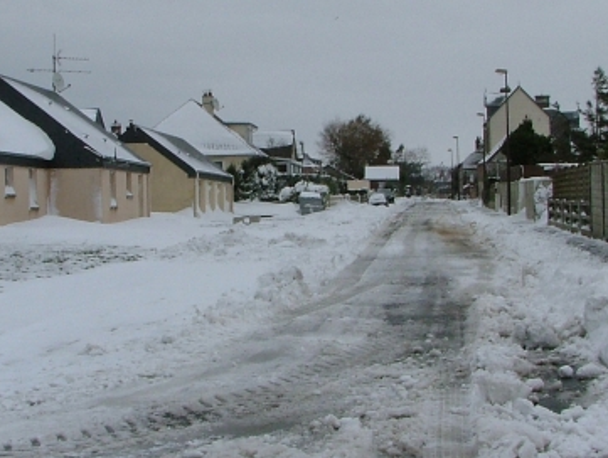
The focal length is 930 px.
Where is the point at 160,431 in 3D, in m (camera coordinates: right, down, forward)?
(-1.03, 1.45, 6.84)

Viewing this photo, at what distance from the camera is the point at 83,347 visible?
10092 millimetres

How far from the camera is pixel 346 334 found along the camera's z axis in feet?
36.3

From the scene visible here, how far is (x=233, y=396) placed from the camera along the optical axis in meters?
7.93

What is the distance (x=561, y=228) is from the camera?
34.2 metres

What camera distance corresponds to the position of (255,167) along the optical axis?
74.0 meters

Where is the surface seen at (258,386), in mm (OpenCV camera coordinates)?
(-396, 1374, 8290)

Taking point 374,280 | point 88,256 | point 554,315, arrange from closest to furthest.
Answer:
point 554,315, point 374,280, point 88,256

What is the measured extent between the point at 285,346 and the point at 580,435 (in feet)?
14.5

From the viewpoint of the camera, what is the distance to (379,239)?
29.8m

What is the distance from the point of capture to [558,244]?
83.0ft

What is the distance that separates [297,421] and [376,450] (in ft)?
3.01

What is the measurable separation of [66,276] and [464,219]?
99.5 feet

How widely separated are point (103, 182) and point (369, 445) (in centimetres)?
3286

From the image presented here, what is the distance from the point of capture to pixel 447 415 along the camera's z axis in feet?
23.4

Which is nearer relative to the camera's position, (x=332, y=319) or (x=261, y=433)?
(x=261, y=433)

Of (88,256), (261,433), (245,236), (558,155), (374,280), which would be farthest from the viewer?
(558,155)

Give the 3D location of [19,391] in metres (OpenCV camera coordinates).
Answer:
(-2.46, 1.39, 8.22)

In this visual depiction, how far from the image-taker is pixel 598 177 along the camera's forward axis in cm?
2669

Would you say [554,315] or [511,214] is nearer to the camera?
[554,315]

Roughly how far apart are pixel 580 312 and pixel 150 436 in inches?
266

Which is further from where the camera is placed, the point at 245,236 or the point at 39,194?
the point at 39,194

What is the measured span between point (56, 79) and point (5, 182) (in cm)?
2201
